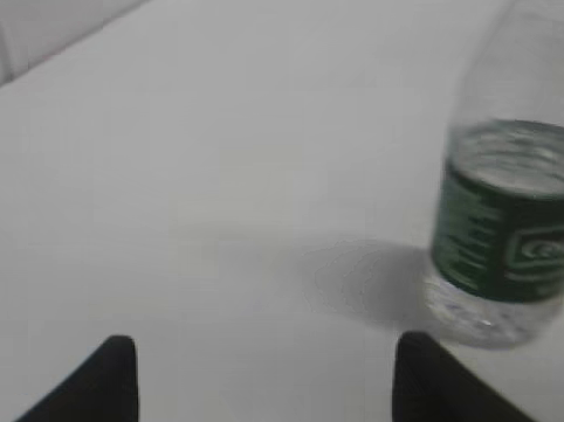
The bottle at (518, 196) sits 124mm from the gripper's fingertips.
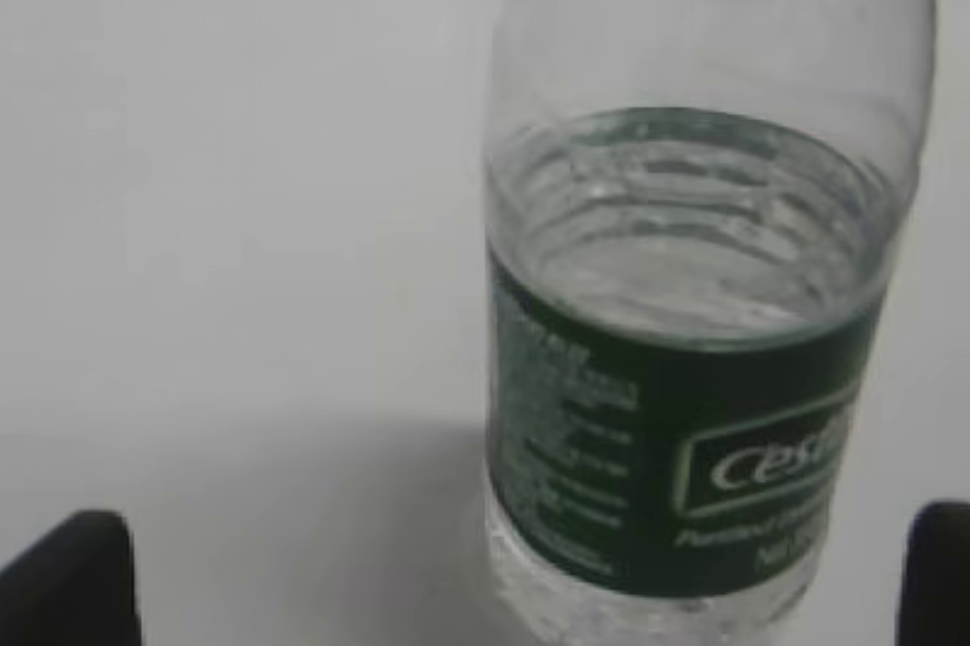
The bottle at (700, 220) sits 52mm from the gripper's fingertips.
